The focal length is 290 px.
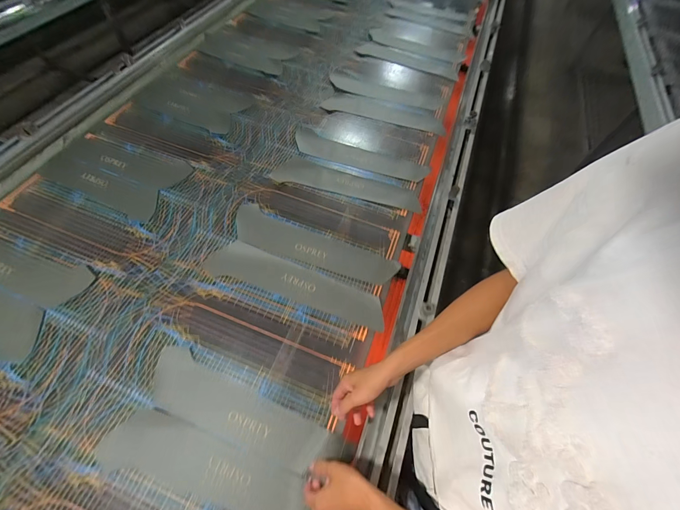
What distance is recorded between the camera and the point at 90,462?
20.93 inches

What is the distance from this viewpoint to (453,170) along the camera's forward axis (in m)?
0.999

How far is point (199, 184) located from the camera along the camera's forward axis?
860 millimetres

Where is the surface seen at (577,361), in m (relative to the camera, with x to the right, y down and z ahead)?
(0.197, 0.088, 0.243)

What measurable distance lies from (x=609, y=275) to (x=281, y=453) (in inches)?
23.00

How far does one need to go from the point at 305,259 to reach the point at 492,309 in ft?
1.499

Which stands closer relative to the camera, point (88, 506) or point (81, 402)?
point (88, 506)

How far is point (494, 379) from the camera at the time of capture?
34.5 centimetres

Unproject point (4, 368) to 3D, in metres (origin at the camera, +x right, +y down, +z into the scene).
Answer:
(-0.687, 0.233, 0.600)

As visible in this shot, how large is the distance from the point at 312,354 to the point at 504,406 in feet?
1.380

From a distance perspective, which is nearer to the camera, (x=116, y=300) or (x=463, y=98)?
(x=116, y=300)

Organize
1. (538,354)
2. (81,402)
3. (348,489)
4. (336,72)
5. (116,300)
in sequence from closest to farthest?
(538,354), (348,489), (81,402), (116,300), (336,72)

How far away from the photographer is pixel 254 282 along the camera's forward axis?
2.349 ft

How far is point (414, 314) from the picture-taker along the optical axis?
69.9 cm

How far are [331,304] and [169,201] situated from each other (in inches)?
21.49

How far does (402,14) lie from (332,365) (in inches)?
87.65

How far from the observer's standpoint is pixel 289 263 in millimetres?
749

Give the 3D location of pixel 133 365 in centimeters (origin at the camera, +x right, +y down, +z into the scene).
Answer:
(-43.4, 23.2, 61.4)

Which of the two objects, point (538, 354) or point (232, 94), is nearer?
point (538, 354)

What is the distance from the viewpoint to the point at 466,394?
371 millimetres

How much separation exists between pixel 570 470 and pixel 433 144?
105.8 cm

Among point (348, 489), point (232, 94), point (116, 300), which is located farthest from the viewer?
point (232, 94)

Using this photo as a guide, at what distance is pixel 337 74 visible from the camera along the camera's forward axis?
1229 mm
